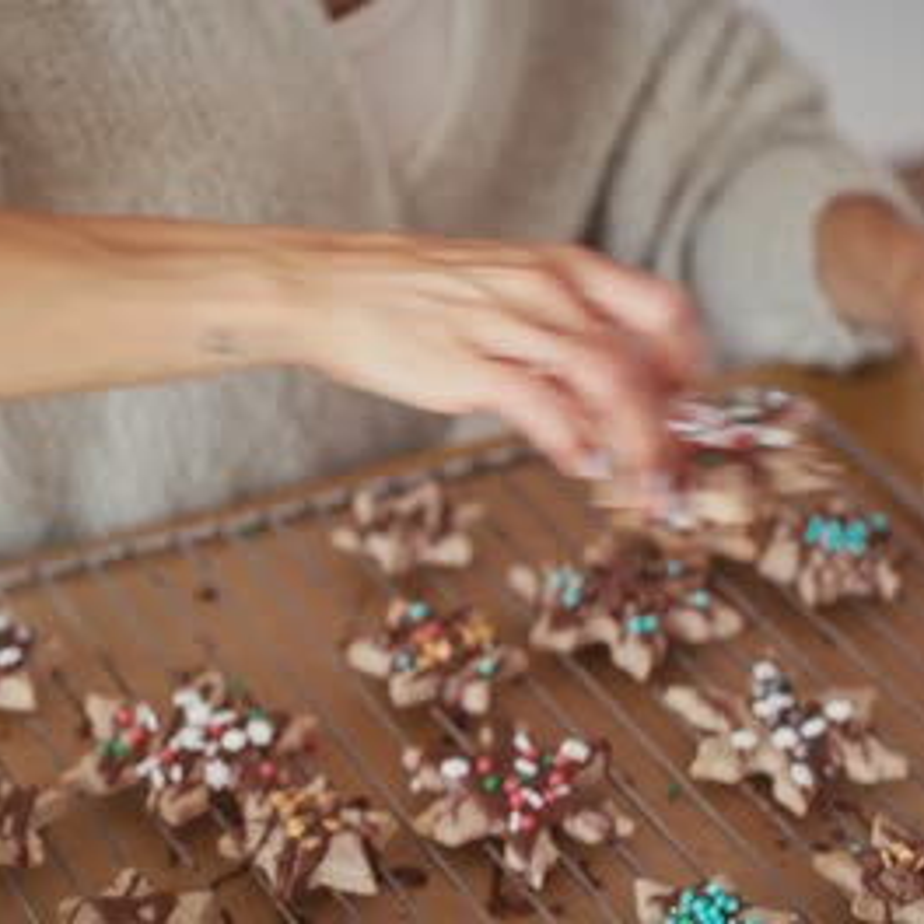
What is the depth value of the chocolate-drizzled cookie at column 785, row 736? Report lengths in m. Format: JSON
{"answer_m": 0.829}
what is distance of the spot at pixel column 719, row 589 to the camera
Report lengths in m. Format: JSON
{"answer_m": 0.917}
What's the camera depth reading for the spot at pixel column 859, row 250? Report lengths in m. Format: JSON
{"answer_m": 1.017}
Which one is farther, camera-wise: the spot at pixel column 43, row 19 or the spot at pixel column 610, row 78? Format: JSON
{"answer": "spot at pixel column 610, row 78"}
